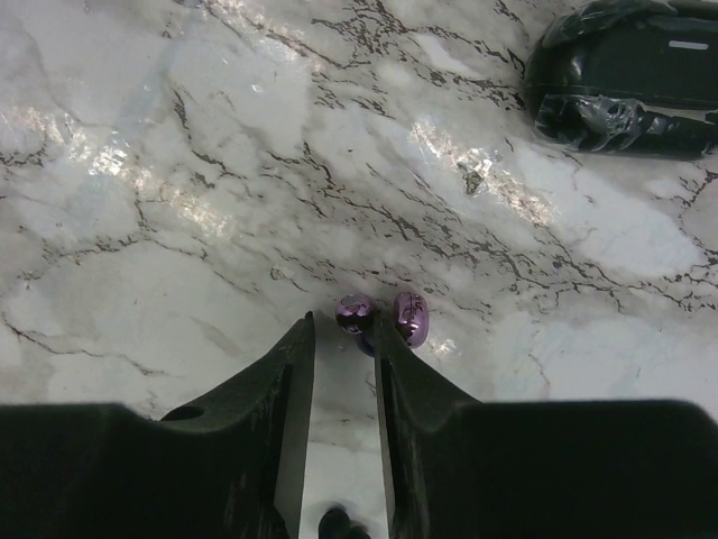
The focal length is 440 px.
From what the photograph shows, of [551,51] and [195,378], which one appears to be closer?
[551,51]

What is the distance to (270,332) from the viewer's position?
15.3 cm

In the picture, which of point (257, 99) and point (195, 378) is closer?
point (257, 99)

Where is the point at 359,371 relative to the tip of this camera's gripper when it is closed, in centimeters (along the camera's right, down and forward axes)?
(0.5, 1.6, 1.1)

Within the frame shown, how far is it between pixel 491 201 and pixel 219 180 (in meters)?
0.086

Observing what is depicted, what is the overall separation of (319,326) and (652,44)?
123 millimetres

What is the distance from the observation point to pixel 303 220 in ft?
0.463

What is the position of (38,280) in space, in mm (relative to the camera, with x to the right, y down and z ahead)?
(-107, 3, 144)

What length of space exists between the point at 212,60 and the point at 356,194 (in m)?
0.057

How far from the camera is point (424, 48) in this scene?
0.416 feet

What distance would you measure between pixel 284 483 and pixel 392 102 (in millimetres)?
105

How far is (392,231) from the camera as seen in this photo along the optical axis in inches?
5.65

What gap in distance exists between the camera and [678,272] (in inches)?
6.01

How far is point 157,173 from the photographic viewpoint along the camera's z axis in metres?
0.135

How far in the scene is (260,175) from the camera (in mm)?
136

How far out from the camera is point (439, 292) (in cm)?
15.1

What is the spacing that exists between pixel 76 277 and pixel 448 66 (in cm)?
13.6

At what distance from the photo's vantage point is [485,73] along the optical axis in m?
0.130

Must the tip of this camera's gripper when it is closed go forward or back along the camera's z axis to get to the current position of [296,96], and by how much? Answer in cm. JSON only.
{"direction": "back", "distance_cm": 2.0}

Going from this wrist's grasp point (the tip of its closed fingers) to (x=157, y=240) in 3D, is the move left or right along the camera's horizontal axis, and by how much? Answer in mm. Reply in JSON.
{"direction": "left", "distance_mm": 60}

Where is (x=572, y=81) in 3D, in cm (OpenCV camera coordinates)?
(5.3, -4.8, 11.0)

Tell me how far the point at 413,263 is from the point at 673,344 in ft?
0.341

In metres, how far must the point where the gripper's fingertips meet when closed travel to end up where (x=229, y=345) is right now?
0.041

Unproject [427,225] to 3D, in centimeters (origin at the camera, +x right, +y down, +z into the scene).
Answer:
(2.1, -1.5, 14.3)

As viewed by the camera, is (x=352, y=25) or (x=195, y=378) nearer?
(x=352, y=25)
